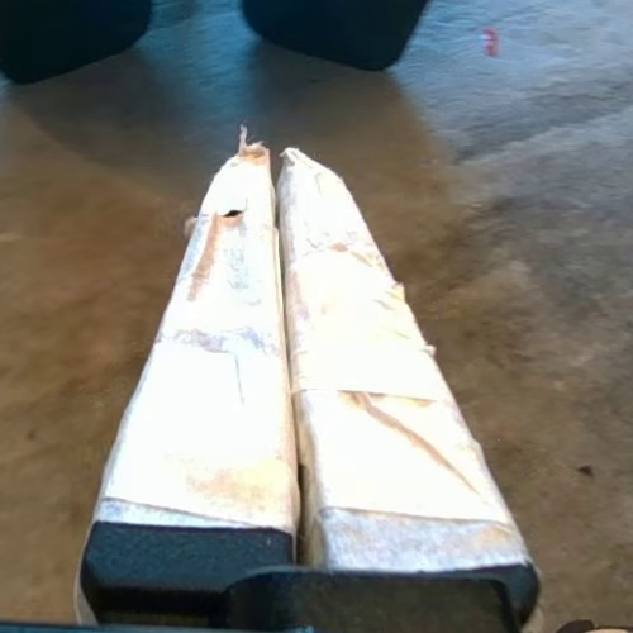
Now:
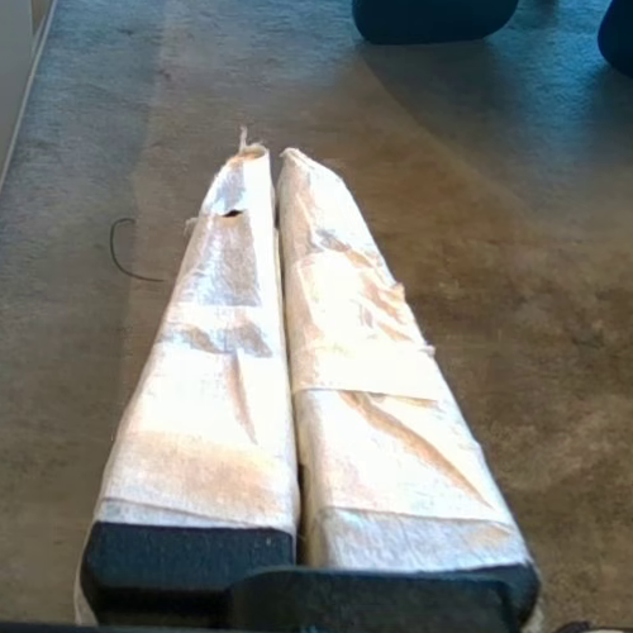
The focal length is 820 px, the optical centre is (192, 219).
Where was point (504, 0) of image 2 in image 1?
[139, 3]
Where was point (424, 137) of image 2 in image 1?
[100, 174]
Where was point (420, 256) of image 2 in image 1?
[126, 310]
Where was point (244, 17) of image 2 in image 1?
out of view
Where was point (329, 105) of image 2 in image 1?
out of view
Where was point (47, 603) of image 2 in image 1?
out of view
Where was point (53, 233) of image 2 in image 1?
out of view
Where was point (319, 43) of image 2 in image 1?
out of view
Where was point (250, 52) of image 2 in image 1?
out of view
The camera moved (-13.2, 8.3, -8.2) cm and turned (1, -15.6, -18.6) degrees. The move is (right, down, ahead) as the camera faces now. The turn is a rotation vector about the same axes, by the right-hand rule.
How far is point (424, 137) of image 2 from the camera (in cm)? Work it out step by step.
Same point in image 1: (100, 174)
Lens distortion: small
Without the rotation = (100, 174) rotated by (-1, 15.6, 18.6) degrees = (338, 197)
Parallax in x = 338 - 424 = -86 px
Pixels from centre = 338 - 192 = 146 px
Depth = (focal length * move right - pixels from centre * move ahead) / parallax = (820 * (-13.2) - 146 * (-8.2)) / (-86) = (-10824 - (-1197.2)) / (-86) = -9626.8 / (-86) = 111.9 cm
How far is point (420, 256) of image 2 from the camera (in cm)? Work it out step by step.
Same point in image 1: (126, 310)
Lens distortion: small
Without the rotation = (126, 310) rotated by (-1, 15.6, 18.6) degrees = (319, 336)
Parallax in x = 319 - 420 = -101 px
Pixels from centre = 319 - 192 = 127 px
Depth = (focal length * move right - pixels from centre * move ahead) / parallax = (820 * (-13.2) - 127 * (-8.2)) / (-101) = (-10824 - (-1041.4)) / (-101) = -9782.6 / (-101) = 96.9 cm
